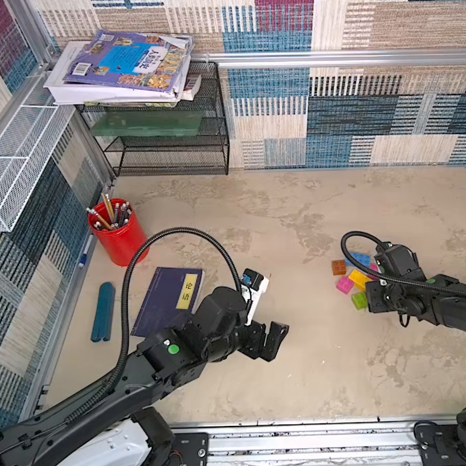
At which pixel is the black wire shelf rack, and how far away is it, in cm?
(191, 134), 96.2 cm
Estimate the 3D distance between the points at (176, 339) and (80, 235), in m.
0.69
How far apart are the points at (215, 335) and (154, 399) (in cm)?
11.9
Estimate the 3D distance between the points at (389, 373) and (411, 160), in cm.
69.0
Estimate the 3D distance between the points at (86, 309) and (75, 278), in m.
0.15
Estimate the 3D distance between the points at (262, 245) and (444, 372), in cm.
52.9
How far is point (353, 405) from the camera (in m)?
0.81
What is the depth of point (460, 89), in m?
1.06
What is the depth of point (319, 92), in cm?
106.5
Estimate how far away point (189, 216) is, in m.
1.14
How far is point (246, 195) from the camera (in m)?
1.17
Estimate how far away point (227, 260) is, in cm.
67.5
